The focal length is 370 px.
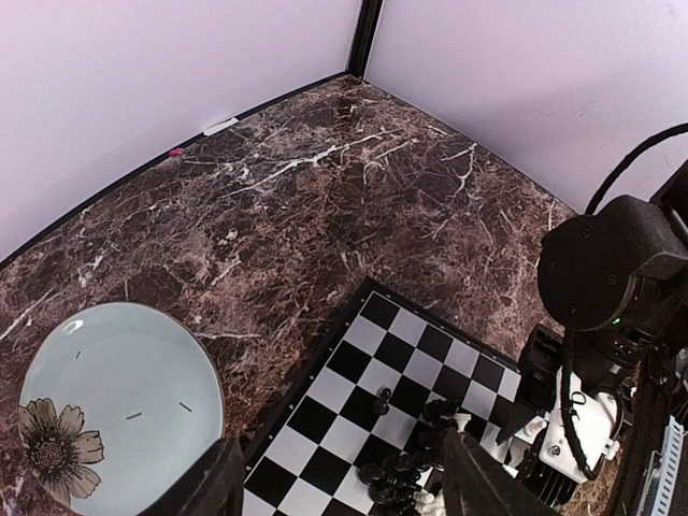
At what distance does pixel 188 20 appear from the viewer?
38.1 cm

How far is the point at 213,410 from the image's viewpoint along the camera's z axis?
27.3cm

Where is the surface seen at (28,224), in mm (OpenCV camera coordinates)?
(-386, -45, 353)

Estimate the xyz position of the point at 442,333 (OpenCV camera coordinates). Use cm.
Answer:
(10.7, 7.4, 35.3)

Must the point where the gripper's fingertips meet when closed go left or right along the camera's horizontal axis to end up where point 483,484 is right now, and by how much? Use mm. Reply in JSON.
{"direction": "right", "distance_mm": 28}

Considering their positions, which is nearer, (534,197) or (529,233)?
(529,233)

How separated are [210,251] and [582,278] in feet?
1.136

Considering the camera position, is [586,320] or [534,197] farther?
[534,197]

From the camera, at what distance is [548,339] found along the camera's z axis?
0.826 ft

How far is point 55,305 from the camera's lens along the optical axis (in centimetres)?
31.0

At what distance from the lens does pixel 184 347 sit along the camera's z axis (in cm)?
30.0

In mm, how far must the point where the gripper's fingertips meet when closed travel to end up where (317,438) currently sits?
206

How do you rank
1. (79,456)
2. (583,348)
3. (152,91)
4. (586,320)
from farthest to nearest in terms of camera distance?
(152,91)
(79,456)
(583,348)
(586,320)

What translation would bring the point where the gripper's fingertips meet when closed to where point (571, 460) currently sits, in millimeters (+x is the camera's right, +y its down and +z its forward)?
(132, 60, 66)

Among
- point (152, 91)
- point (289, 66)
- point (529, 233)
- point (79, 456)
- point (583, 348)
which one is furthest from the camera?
point (289, 66)

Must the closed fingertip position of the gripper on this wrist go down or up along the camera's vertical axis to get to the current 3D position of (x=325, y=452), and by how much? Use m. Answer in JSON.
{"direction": "down", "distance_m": 0.100}

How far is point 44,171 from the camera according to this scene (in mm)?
339

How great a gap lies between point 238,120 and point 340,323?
0.373 m

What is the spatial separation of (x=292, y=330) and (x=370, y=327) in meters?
0.074

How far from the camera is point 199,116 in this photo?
0.507 m

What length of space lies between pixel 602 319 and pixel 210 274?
13.48 inches

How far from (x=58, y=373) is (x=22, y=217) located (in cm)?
22.0

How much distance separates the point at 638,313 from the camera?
0.148 m

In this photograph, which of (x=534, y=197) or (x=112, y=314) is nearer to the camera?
(x=112, y=314)

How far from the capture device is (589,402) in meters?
0.185

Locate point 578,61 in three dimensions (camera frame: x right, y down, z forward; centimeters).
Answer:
(40.7, -33.0, 46.1)

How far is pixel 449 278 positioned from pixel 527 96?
1.343 feet
